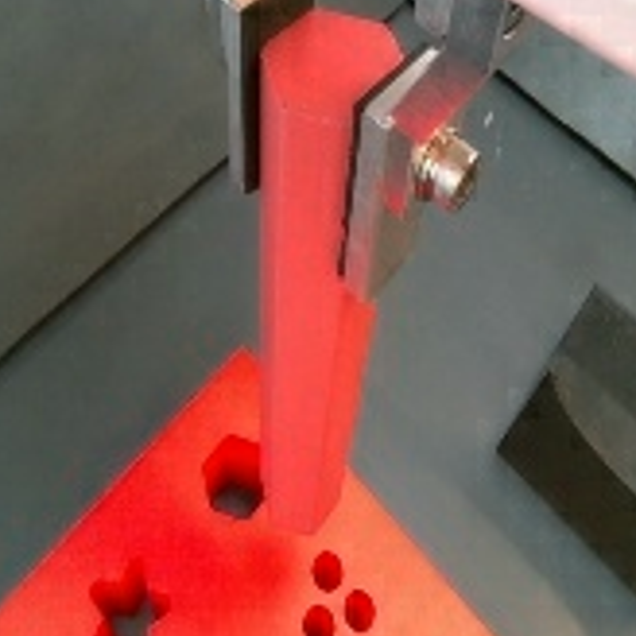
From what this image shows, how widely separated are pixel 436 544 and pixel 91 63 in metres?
0.31

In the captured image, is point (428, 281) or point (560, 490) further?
point (428, 281)

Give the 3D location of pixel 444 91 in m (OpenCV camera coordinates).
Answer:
(0.024, -0.032, 0.117)

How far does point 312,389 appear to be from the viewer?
180 millimetres

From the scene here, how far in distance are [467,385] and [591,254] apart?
0.473ft

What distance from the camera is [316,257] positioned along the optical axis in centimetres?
14.7

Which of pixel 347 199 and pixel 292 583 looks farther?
pixel 292 583

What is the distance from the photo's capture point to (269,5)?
134 millimetres

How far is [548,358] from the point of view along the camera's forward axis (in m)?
0.42

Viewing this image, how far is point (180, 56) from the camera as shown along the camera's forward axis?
419mm

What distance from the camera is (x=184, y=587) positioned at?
0.28 meters

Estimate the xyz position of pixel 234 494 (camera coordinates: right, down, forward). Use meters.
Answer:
(-0.048, 0.076, 0.344)

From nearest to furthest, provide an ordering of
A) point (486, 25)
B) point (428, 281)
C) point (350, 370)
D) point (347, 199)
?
point (486, 25), point (347, 199), point (350, 370), point (428, 281)

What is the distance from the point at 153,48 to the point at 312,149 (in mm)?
317

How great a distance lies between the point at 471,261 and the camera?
453mm

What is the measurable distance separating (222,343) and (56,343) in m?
0.11

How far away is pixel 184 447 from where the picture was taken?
1.010 ft

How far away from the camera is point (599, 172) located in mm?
511

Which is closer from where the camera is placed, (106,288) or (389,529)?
(389,529)

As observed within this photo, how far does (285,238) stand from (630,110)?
1.466ft

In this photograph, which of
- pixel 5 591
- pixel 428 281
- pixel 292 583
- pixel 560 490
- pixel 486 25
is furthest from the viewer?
pixel 428 281

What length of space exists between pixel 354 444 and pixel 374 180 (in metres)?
0.27

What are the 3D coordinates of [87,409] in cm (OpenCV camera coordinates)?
(-14.1, 4.2, 36.2)
